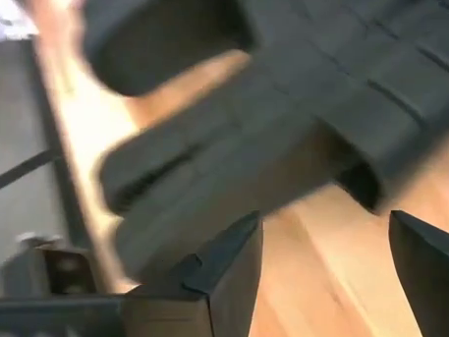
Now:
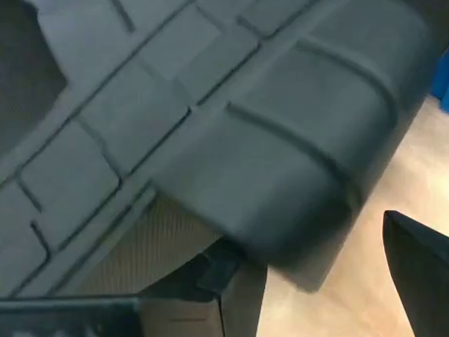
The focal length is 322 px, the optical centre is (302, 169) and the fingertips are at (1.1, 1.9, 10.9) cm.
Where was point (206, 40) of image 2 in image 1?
[355, 33]
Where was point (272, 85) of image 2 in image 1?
[393, 73]
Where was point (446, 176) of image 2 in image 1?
out of view
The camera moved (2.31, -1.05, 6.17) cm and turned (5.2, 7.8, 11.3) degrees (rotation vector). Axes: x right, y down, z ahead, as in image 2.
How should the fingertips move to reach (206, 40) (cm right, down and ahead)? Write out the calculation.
Match in image 1: (355, 33)
Lens distortion: small
With the camera's turn undone = (355, 33) rotated by (-5.2, -7.8, -11.3) degrees = (286, 64)
Shift in x = 286 - 206 = 80 px
Pixels from centre = 286 - 302 = -16 px
Depth = (focal length * move right - pixels from centre * move ahead) / shift = (322 * 2.31 - (-16) * 6.17) / 80 = (743.82 - (-98.72)) / 80 = 842.54 / 80 = 10.5 cm
Right of the camera = (x - centre x) * depth / focal length = (206 - 302) * 10.5 / 322 = -3.1 cm
Down from the camera = (y - centre y) * depth / focal length = (40 - 169) * 10.5 / 322 = -4.2 cm
Offset = (right, down, depth) - fingertips = (-3.1, -4.2, 10.5) - (1.1, 1.9, 10.9) = (-4.2, -6.1, -0.4) cm
Is that point where the fingertips would close? no
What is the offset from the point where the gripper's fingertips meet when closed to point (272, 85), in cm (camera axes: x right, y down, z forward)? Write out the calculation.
Match in image 1: (393, 73)
Lens distortion: small
With the camera's turn undone = (393, 73) rotated by (-5.2, -7.8, -11.3) degrees = (329, 95)
Shift in x = 329 - 272 = 57 px
Pixels from centre = 329 - 302 = 27 px
Depth = (focal length * move right - pixels from centre * move ahead) / shift = (322 * 2.31 - 27 * 6.17) / 57 = (743.82 - 166.59) / 57 = 577.23 / 57 = 10.1 cm
Right of the camera = (x - centre x) * depth / focal length = (272 - 302) * 10.1 / 322 = -0.9 cm
Down from the camera = (y - centre y) * depth / focal length = (85 - 169) * 10.1 / 322 = -2.6 cm
Offset = (right, down, depth) - fingertips = (-0.9, -2.6, 10.1) - (1.1, 1.9, 10.9) = (-2.0, -4.5, -0.8) cm
Is that point where the fingertips would close? no
